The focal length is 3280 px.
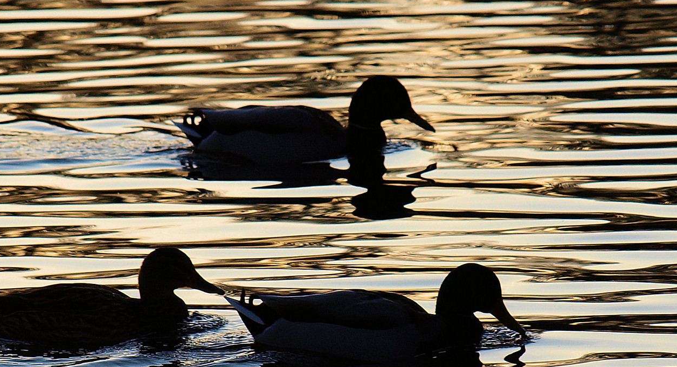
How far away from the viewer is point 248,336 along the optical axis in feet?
61.0

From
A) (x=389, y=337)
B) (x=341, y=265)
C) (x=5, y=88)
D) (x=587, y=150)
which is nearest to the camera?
(x=389, y=337)

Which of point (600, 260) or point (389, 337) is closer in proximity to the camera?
point (389, 337)

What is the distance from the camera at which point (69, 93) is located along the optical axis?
110 feet

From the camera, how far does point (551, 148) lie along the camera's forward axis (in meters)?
28.0

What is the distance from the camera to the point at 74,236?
2285 centimetres

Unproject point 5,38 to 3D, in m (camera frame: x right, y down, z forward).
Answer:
(-4.01, -1.75, 39.54)

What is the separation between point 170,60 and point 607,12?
6.62 metres

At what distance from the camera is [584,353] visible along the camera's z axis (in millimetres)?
17345

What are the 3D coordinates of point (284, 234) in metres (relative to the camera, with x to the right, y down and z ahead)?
(-0.38, 0.35, 22.80)

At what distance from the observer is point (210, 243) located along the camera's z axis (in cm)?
2242

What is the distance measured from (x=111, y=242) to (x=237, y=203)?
3.00 metres

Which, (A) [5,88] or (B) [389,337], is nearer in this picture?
(B) [389,337]

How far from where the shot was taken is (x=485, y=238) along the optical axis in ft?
73.0

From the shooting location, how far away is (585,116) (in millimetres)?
30113

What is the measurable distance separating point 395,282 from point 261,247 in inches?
71.9

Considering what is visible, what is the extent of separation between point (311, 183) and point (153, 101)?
5272mm

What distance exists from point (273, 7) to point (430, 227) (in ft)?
63.8

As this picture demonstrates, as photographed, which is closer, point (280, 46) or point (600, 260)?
point (600, 260)

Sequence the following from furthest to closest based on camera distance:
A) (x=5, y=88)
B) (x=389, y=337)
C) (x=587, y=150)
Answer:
(x=5, y=88), (x=587, y=150), (x=389, y=337)

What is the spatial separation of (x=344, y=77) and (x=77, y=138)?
648cm

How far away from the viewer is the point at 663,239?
21.8 meters

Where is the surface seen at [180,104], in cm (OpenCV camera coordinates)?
(-155, -78, 3239)
